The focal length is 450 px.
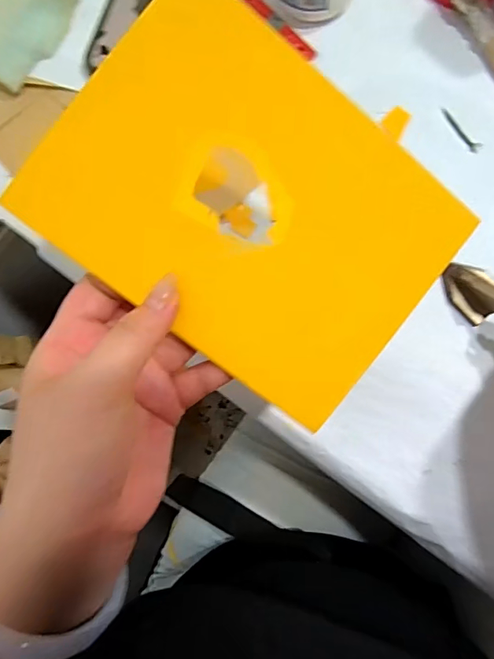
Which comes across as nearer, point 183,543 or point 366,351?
point 366,351

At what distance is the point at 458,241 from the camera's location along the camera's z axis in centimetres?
23.7

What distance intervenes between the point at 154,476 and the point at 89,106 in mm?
184

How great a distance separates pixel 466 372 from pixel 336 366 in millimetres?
148

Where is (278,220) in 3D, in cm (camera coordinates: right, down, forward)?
(1.7, -5.6, 23.1)

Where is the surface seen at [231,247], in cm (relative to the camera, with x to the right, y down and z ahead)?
(-0.7, -4.2, 23.1)

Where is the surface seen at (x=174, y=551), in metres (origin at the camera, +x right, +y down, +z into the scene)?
(-0.079, 0.247, 0.511)

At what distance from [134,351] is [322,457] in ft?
0.613

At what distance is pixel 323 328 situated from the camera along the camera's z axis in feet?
0.786

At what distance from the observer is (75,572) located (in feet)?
0.700

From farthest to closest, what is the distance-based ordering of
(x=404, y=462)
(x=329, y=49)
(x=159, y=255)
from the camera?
1. (x=329, y=49)
2. (x=404, y=462)
3. (x=159, y=255)

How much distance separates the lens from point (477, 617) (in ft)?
1.367

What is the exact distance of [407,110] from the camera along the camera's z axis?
35.8 centimetres

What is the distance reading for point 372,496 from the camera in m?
0.331

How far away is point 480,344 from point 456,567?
6.60 inches

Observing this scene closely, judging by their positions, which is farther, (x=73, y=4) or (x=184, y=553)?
(x=184, y=553)

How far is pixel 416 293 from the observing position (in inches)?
9.39

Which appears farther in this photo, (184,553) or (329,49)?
(184,553)

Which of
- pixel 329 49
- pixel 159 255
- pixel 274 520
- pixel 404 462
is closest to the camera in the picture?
pixel 159 255

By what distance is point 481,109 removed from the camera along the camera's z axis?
0.349 metres

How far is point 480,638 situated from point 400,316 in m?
0.374

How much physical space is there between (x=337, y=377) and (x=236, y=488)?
281 mm

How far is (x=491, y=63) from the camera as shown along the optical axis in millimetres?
349
